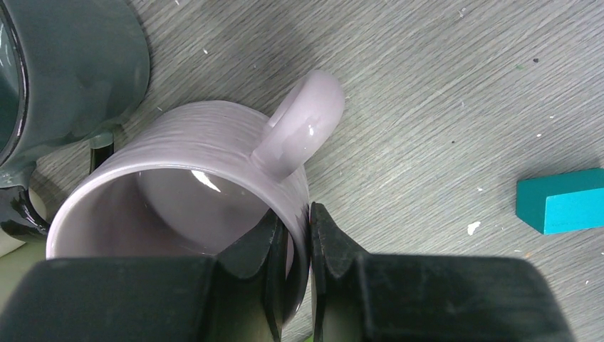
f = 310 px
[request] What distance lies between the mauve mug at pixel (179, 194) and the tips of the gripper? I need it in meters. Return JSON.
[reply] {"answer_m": 0.083}
